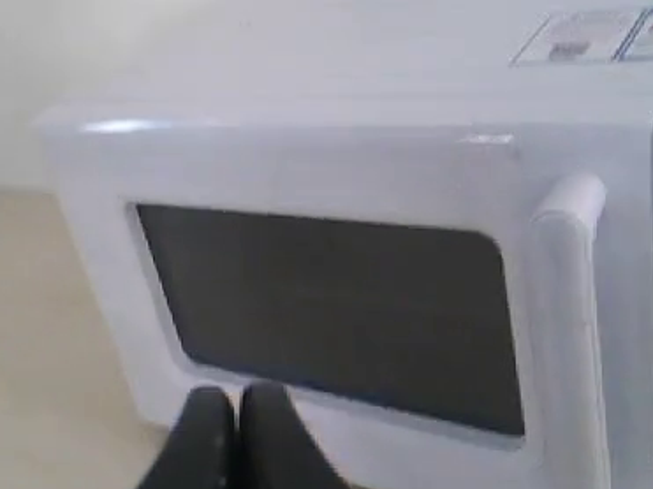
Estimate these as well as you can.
Give the depth of the door @ [352, 313] relative to the camera. Answer: It's 475 mm away.
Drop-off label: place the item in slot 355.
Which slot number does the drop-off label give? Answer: The label gives slot 355.
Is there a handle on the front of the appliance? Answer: Yes, there is a handle on the front of the appliance.
The spot at [613, 141] is it farther from camera than the spot at [224, 178]? Answer: nope
Tell me if the spot at [307, 155] is nearer to the camera than 200 mm. Answer: nope
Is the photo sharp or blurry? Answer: The photo is somewhat blurry, with soft edges and little fine detail.
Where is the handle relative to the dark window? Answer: The handle is next to the dark window, on its right side in the photo.
how far the door @ [352, 313] from the spot at [286, 7] Answer: Somewhere around 249 mm.
